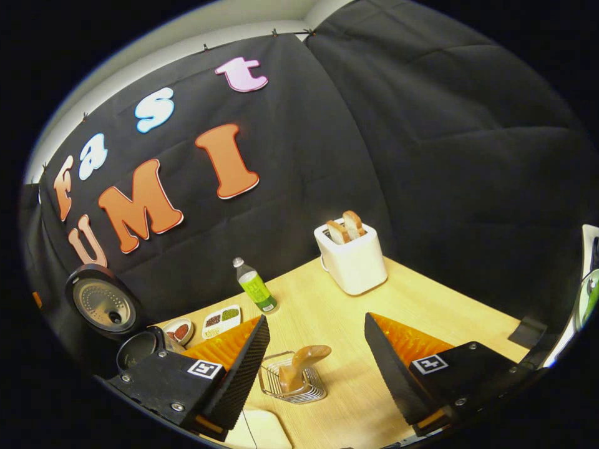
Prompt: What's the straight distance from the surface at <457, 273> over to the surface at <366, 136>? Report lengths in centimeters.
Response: That's roughly 74.4 cm.

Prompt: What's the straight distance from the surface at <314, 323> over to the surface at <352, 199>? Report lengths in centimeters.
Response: That's roughly 57.3 cm.

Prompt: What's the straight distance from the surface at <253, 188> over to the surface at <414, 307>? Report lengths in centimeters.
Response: That's roughly 65.2 cm.

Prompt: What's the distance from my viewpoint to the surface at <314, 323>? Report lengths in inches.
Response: Close to 16.4 in.

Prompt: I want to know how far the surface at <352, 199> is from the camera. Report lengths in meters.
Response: 0.798 m or so.

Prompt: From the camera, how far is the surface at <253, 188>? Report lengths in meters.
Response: It's about 0.708 m away.

